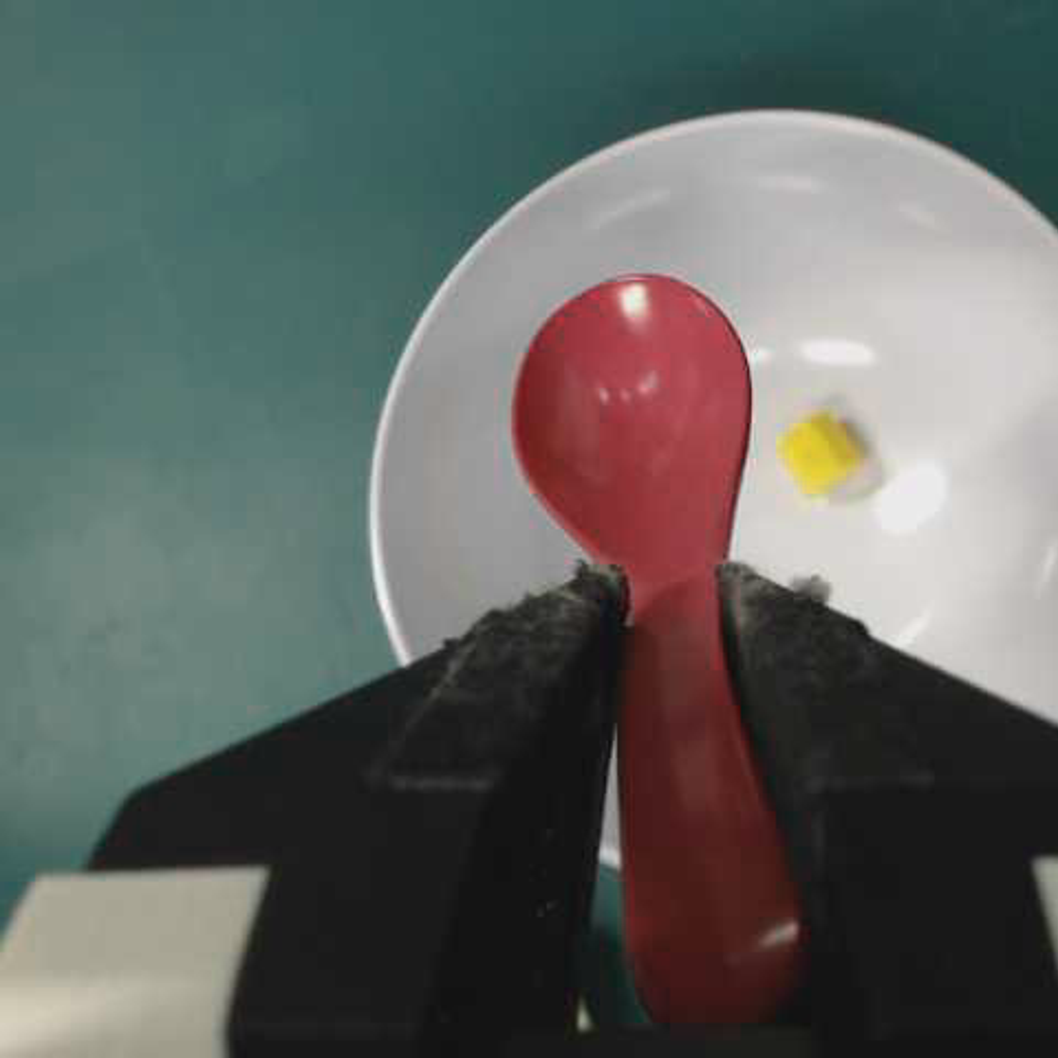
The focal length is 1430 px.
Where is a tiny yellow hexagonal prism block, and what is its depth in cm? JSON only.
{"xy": [821, 452], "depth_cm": 31.7}
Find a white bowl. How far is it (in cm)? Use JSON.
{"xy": [893, 287], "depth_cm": 30.7}
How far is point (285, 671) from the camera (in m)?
0.352
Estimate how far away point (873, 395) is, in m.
0.322
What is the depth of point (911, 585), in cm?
31.3
